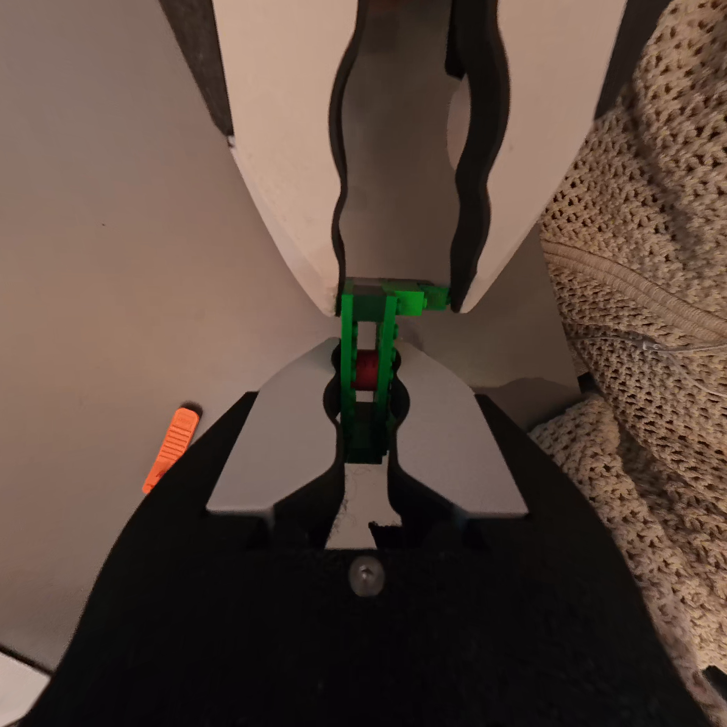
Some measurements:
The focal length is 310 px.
Measured from the camera, the farther of the grey table at <118, 236> and the bright green side brick at <411, 303> is the grey table.
In this image, the depth of the narrow green lego build at <350, 354> is roughly 9.7cm.
From where the picture was taken, the spot at <140, 25> is about 13.7cm away.
From the viewpoint of this photo, the spot at <378, 376> is 10.4cm away.
The segment joining the grey table at <118, 236> and the spot at <552, 611> has a length of 22.8cm.
The spot at <552, 611> has a depth from the camera of 4.6cm.
The spot at <725, 513> sits 18.5cm from the camera.
